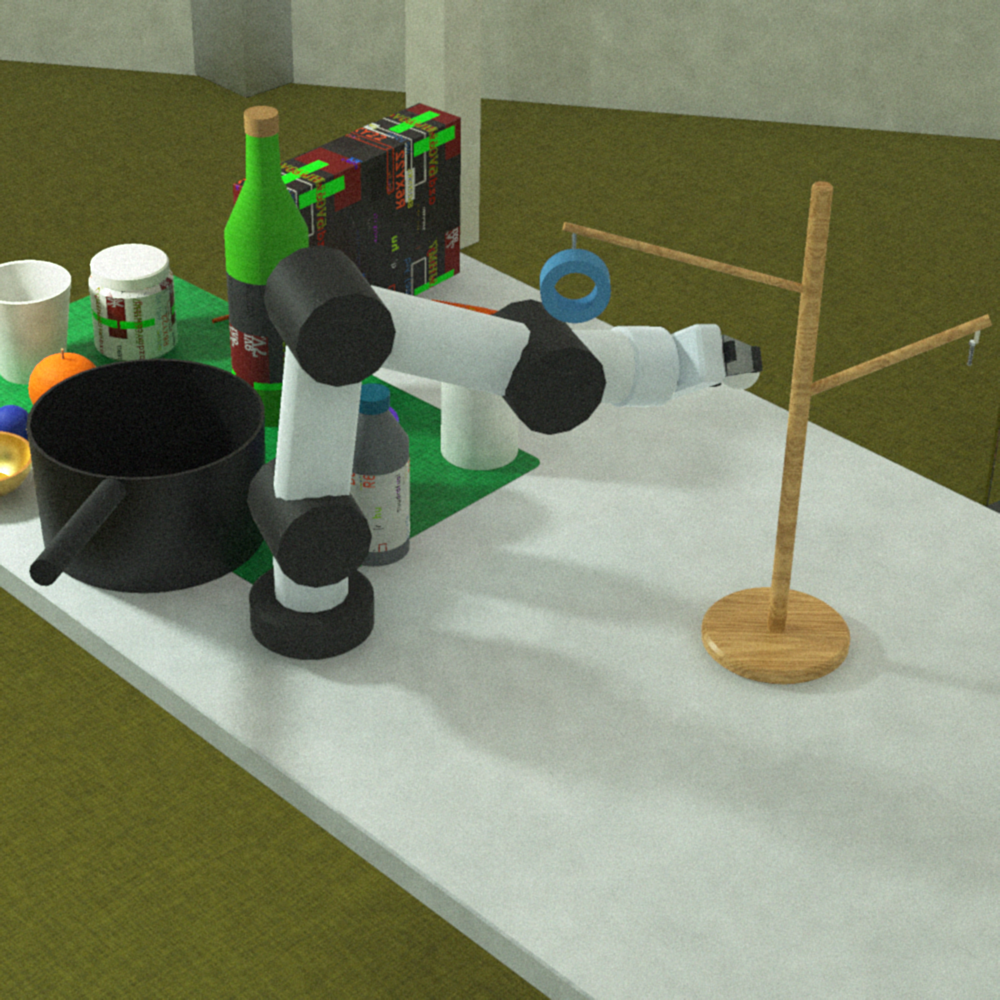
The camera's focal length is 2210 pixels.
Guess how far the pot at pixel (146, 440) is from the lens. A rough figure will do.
2.0 metres.

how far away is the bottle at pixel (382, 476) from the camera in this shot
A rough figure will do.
1.8 metres.

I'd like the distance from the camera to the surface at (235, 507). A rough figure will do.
1.9 metres.

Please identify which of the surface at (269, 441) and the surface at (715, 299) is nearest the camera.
The surface at (269, 441).

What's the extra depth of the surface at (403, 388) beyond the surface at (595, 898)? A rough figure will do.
0.6 metres.

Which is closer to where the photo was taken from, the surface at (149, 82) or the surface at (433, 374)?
The surface at (433, 374).

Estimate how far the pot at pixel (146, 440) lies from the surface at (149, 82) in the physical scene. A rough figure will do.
3.3 metres.

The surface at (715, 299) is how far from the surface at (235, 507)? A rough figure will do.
2.5 metres.

